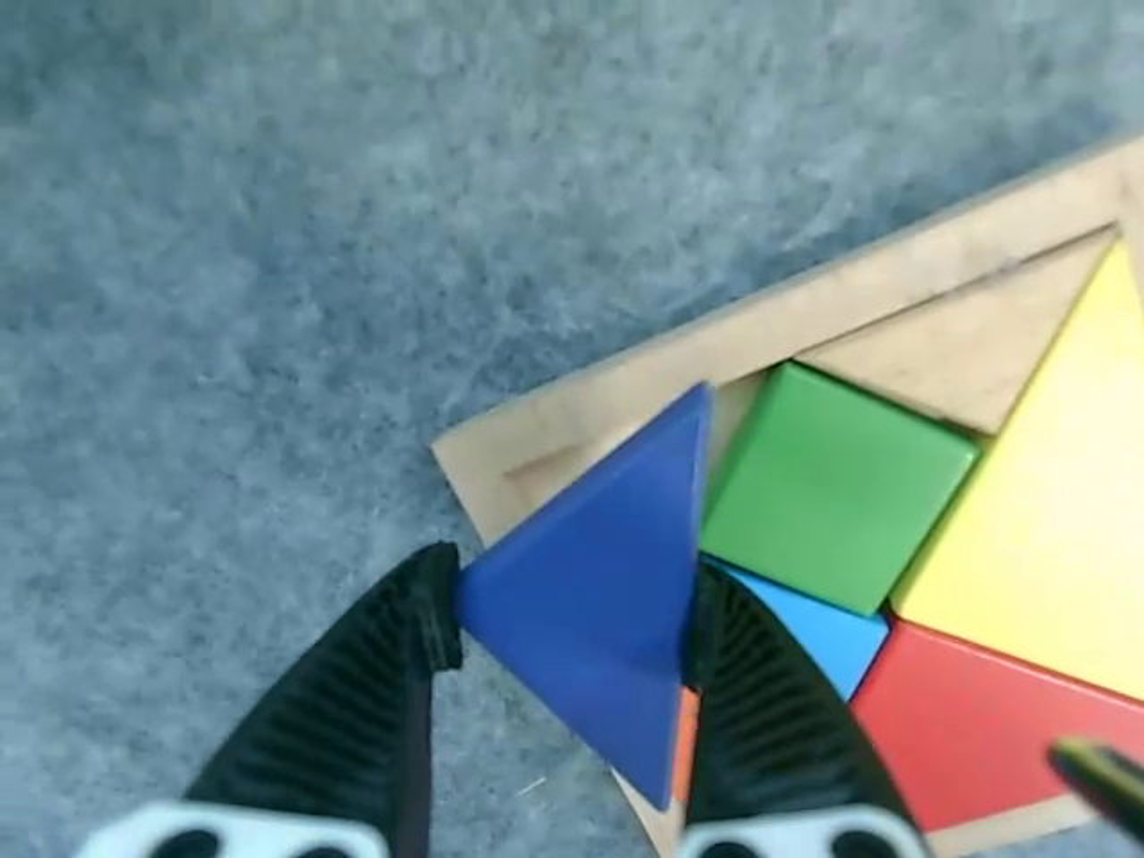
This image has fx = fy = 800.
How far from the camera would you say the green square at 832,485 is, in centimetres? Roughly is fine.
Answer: 13
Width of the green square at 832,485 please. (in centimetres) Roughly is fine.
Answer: 4
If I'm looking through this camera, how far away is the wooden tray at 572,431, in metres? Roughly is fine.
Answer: 0.14
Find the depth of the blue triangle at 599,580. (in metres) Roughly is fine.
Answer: 0.11
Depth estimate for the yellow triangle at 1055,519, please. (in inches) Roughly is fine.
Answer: 5
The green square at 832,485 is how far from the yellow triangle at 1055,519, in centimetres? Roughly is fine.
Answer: 4
